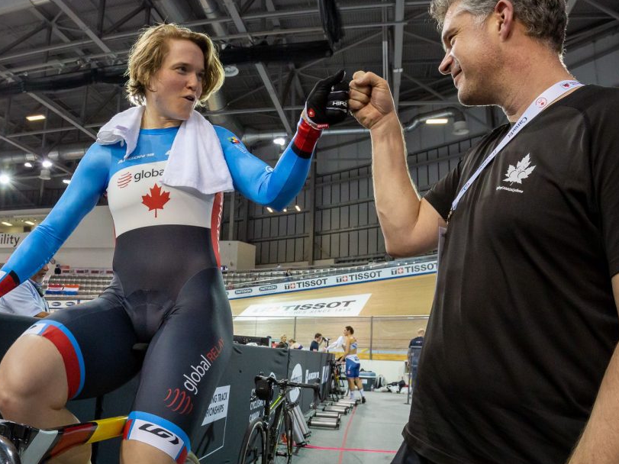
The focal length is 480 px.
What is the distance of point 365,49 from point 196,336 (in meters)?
16.7

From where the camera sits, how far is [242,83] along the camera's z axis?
18.1 metres

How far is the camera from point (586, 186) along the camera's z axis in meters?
0.89

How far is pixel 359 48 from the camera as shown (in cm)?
1640

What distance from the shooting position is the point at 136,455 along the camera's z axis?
1.16m

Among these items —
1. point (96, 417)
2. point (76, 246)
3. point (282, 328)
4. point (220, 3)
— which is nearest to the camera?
point (96, 417)

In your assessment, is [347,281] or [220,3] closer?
[220,3]

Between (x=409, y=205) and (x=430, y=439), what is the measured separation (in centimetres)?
59

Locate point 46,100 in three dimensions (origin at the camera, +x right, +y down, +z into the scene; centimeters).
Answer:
(-967, -485, 1701)

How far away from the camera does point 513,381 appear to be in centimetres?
92

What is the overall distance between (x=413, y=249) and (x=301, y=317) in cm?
1400

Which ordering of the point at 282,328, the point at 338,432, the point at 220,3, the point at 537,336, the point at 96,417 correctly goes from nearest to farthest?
the point at 537,336, the point at 96,417, the point at 338,432, the point at 220,3, the point at 282,328

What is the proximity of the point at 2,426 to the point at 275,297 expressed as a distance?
1628 cm

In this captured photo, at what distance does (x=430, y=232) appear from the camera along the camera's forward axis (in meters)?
1.35

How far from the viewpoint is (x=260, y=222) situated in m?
26.7

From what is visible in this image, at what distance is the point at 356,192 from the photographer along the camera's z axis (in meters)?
24.0

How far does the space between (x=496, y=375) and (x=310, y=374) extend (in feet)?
23.6

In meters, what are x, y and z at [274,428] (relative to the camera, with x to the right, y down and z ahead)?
(-0.29, 1.60, 3.92)

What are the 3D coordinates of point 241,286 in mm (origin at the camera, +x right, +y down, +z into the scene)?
(-2608, 2081, 18274)

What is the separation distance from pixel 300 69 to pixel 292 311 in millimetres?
8212

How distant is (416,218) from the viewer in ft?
4.44

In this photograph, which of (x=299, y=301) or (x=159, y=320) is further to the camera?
(x=299, y=301)

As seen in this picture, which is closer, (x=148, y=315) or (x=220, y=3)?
(x=148, y=315)
